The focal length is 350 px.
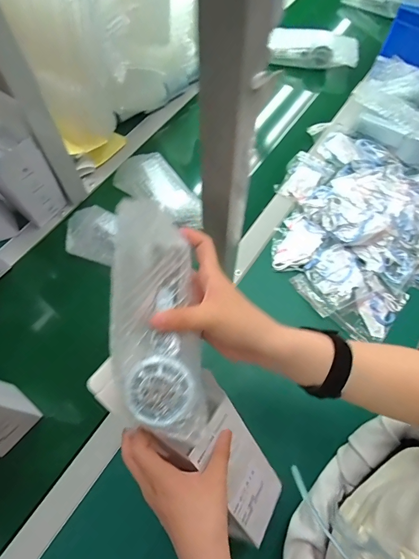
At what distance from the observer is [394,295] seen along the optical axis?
59.3 cm

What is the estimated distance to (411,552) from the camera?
21.3 cm

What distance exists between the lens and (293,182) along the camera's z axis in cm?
69.6

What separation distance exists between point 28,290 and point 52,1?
0.488 m

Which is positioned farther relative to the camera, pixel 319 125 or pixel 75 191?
pixel 319 125

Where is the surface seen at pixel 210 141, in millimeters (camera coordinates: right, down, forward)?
(1, -119, 302)

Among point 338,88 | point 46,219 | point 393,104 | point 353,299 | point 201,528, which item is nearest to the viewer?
point 201,528

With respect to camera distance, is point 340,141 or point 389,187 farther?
point 340,141

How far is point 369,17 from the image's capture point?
3.220ft

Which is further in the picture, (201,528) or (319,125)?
(319,125)

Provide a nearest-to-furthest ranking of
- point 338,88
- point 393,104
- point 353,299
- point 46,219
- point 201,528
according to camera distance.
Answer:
point 201,528, point 353,299, point 46,219, point 393,104, point 338,88

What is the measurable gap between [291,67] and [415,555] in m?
0.975

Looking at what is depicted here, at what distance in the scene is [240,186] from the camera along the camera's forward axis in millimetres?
349

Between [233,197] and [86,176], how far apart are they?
0.452m

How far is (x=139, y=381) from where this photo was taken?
0.948 feet

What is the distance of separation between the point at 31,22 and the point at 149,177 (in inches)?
11.02

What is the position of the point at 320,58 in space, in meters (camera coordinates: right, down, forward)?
(0.266, -0.533, 0.842)

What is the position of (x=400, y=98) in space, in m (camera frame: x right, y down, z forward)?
(0.394, -0.372, 0.722)

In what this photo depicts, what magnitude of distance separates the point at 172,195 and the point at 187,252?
0.356 m

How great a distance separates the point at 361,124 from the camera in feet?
2.411

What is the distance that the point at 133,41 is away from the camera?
60.3 cm

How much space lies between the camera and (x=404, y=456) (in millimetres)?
398

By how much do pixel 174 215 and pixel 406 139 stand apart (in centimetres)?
48.6
